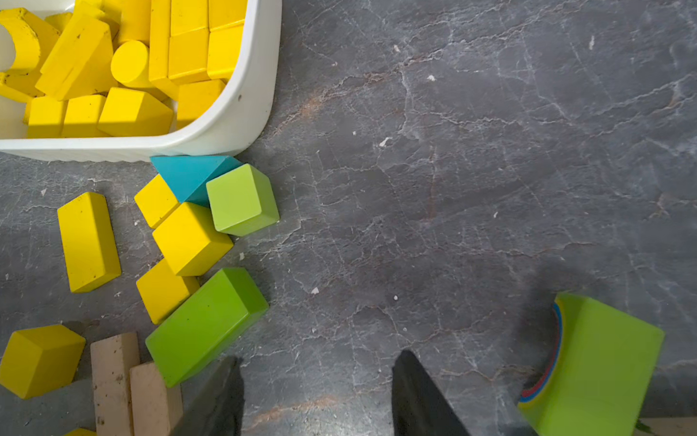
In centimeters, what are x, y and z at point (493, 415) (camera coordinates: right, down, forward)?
(7.1, 9.2, 17.8)

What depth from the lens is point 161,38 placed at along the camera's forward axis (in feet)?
0.666

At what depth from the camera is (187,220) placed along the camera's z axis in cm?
18.4

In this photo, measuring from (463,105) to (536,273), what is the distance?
9.6 centimetres

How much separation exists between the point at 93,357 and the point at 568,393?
0.852 ft

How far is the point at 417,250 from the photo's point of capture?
194 millimetres

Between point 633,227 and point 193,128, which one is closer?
point 193,128

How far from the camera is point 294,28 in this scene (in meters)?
0.225

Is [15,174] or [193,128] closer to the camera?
[193,128]

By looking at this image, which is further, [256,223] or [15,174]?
[15,174]

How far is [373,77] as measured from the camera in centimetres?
21.2

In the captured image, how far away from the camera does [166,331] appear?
177 millimetres

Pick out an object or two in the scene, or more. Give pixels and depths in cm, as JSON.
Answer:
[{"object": "white tub", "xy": [258, 107], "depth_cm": 18.9}]

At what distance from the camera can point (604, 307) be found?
153mm

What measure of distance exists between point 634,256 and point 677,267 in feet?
0.057

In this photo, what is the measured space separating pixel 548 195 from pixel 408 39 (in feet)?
0.398

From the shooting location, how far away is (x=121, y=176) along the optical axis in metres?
0.229

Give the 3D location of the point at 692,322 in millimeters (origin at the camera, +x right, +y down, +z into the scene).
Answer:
(158, 45, 173)
